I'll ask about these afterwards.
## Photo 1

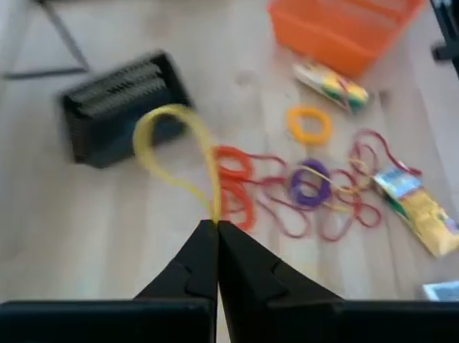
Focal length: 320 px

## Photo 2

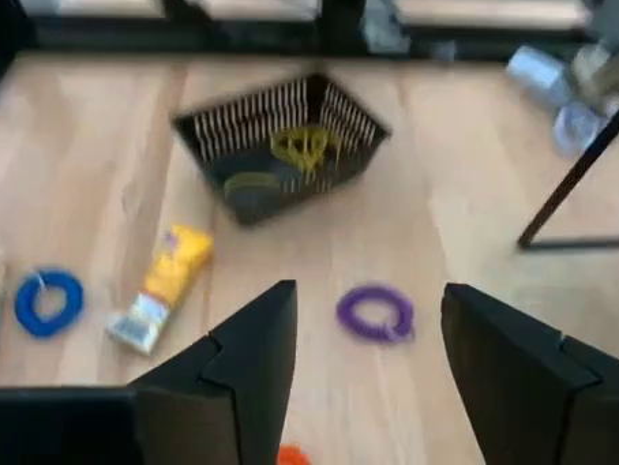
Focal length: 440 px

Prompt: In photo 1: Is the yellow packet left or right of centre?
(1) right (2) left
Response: 1

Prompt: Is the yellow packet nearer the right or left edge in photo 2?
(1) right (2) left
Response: 2

